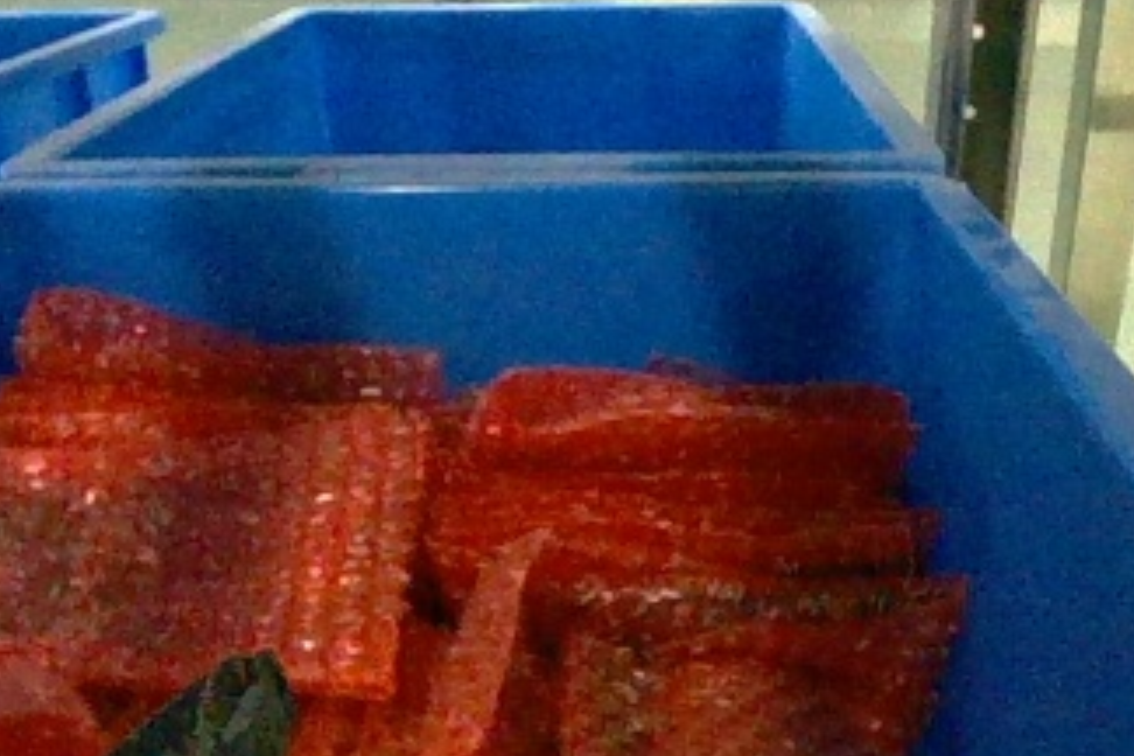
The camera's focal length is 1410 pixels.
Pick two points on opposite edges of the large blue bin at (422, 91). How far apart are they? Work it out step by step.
Physical size ~ 34.6 cm
Opposite edges: (130, 94), (882, 87)
Apparent size = sqrt((882 - 130)**2 + (94 - 87)**2) = 752 px
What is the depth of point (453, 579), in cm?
37.6
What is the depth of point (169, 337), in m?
0.446
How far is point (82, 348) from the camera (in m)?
0.442
